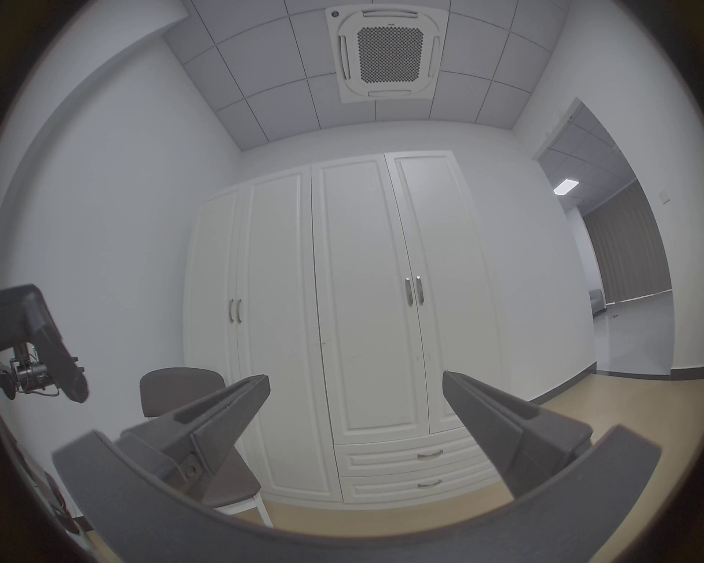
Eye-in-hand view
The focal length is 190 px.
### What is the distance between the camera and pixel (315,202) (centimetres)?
86.9 cm.

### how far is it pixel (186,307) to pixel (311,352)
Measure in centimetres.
75.8 cm.

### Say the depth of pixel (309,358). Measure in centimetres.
72.9 cm.

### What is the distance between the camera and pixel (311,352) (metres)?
0.733 m.

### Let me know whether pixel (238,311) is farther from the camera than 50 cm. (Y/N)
Y.

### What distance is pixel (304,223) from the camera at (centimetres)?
85.2 cm.

